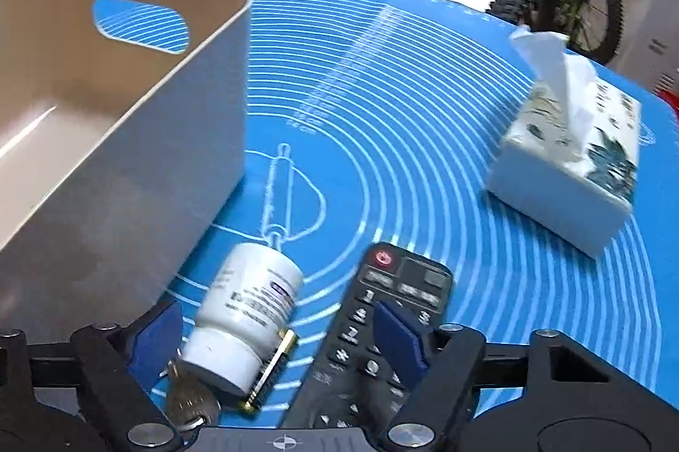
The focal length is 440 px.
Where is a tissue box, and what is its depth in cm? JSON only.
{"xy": [580, 193], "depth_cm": 21.0}
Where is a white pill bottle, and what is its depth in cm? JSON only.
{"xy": [251, 297], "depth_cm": 17.9}
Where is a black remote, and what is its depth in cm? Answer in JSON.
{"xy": [350, 388], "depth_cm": 17.1}
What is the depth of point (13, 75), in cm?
26.7
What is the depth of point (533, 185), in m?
0.231
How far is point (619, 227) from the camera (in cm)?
20.2
